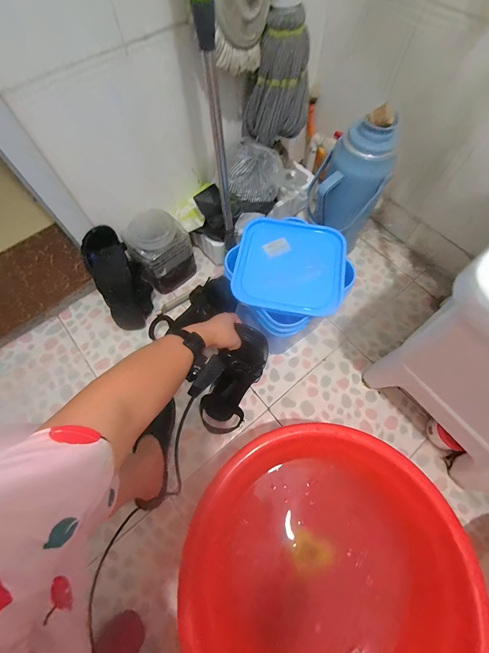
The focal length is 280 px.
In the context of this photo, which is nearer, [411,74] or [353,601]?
[353,601]

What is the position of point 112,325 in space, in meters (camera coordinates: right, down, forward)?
(-0.384, -0.002, 0.824)

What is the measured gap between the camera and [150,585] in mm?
597

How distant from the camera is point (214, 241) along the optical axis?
32.64 inches

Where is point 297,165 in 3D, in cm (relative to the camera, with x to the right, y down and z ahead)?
(17.1, -52.1, 92.2)

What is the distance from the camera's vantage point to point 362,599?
532 mm

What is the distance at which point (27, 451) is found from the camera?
0.723 ft

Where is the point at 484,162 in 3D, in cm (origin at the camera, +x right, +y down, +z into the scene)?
(55.8, -38.1, 66.2)

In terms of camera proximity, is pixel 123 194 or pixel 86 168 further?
pixel 123 194

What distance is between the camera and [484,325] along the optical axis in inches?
15.04

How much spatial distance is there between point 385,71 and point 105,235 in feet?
2.718

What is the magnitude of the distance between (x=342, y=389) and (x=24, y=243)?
114.5cm

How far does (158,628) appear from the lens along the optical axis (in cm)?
56.4

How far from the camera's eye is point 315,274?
622 mm

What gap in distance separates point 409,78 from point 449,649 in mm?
1129

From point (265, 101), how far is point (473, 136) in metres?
0.485

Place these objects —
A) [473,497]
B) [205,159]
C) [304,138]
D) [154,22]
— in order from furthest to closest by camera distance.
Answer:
[304,138]
[205,159]
[473,497]
[154,22]

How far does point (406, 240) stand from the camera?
0.929 metres

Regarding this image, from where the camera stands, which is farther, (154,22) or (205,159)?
(205,159)

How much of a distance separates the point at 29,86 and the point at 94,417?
23.69 inches

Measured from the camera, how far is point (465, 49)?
0.579 meters

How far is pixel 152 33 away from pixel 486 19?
2.067 ft

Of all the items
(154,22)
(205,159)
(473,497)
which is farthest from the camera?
(205,159)
